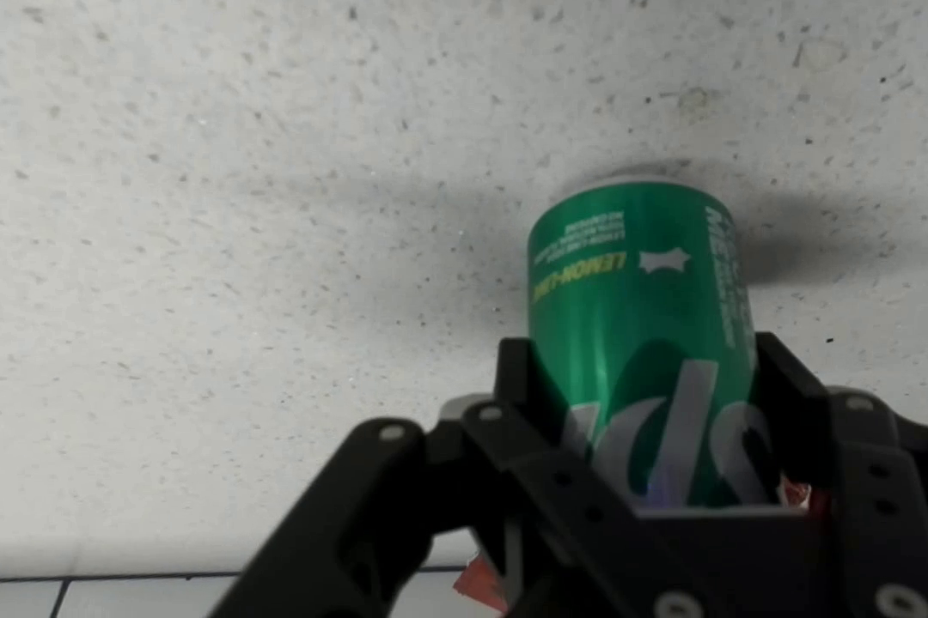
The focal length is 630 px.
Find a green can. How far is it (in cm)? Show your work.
Position in the image: (639, 316)
Opposite edges: (538, 362), (753, 332)
Apparent size = sqrt((753 - 538)^2 + (362 - 332)^2) = 217 px
Real size: about 5.1 cm
Distance from the camera = focal length * real size / apparent size = 630 * 5.1 / 217 = 14.8 cm
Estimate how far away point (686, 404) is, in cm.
12.9
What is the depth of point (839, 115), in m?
0.16
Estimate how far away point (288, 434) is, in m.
0.28
